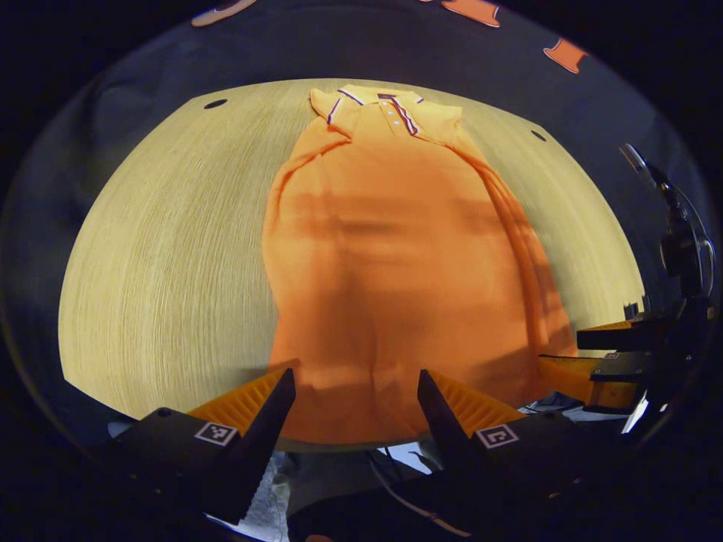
**Question:** Kindly provide the distance between the spot at pixel (318, 153) and the spot at pixel (298, 408).
A. 30.6 cm B. 62.3 cm
**Answer:** A. 30.6 cm

**Question:** Kindly provide the distance between the spot at pixel (175, 364) and the spot at pixel (471, 271).
A. 30.0 cm B. 14.0 cm
**Answer:** A. 30.0 cm

**Question:** Kindly provide the distance between the spot at pixel (212, 388) and the spot at pixel (532, 143).
A. 76.7 cm B. 123.6 cm
**Answer:** A. 76.7 cm

**Question:** How far off is the spot at pixel (318, 153) from whoever took this picture?
A. 50.6 cm B. 26.3 cm
**Answer:** B. 26.3 cm

